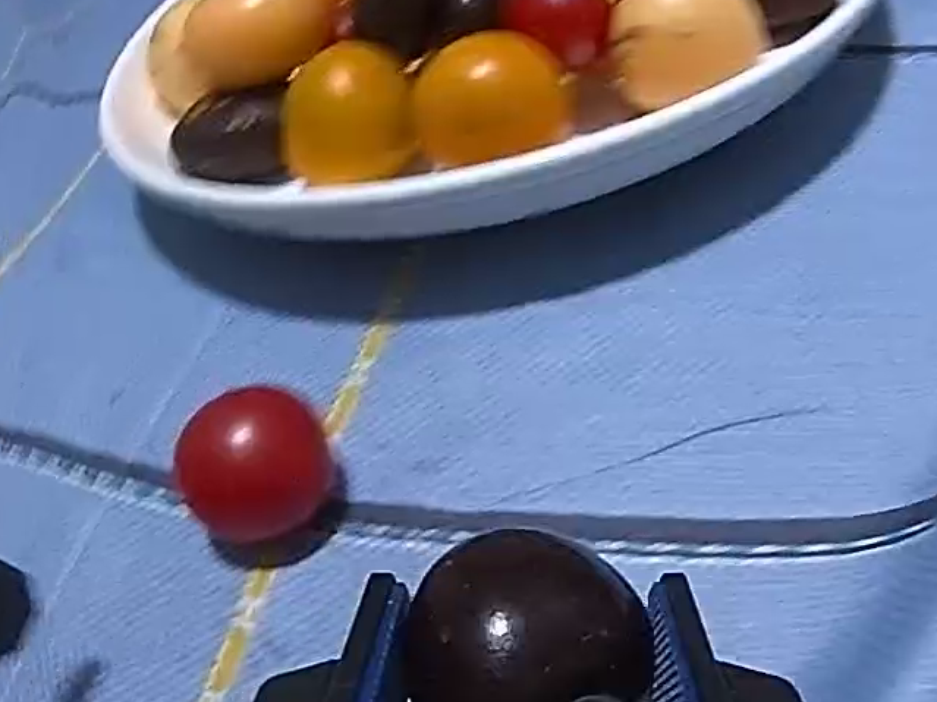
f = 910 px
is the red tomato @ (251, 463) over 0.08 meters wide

Nope.

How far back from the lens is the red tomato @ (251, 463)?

It's roughly 16.3 centimeters from the lens.

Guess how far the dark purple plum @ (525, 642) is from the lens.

Close to 10.8 centimeters.

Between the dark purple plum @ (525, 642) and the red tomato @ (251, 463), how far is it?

I get 7.7 centimeters.

